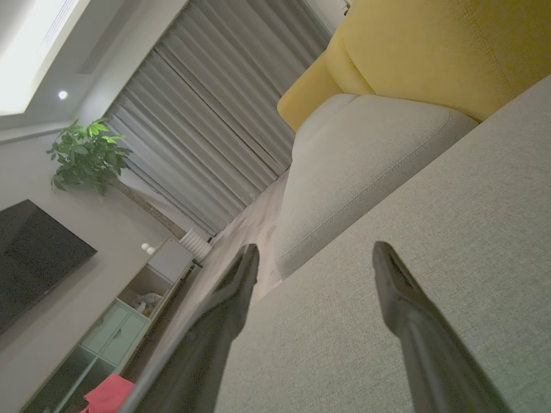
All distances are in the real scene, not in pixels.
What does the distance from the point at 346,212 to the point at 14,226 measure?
9.236ft

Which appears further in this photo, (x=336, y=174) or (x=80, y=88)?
(x=80, y=88)

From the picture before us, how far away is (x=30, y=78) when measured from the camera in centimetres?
299.8

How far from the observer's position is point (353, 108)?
1.249m

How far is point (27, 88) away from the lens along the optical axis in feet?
9.917

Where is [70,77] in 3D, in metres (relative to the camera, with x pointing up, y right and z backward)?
(1.367, -2.158, -3.321)

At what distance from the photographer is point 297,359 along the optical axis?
0.894 feet

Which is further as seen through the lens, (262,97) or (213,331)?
(262,97)

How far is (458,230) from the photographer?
236 mm

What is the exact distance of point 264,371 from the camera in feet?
0.985

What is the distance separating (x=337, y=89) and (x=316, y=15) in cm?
119.5

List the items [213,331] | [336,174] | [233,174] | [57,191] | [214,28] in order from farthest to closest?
[233,174] → [214,28] → [57,191] → [336,174] → [213,331]

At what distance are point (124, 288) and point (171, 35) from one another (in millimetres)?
2758

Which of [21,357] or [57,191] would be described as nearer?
[21,357]

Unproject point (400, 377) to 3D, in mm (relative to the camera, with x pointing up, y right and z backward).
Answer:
(-120, 87, -179)

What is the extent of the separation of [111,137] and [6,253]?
1600 millimetres

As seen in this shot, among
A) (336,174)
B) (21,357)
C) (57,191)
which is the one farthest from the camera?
(57,191)

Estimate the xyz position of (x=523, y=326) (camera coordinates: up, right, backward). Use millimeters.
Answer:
(-71, 147, -143)

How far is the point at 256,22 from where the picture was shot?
3275 millimetres

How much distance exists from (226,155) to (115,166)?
124.5 centimetres

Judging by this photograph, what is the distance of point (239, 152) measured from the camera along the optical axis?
12.499ft

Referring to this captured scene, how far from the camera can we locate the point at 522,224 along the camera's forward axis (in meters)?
0.192

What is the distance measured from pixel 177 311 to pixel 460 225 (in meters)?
2.725
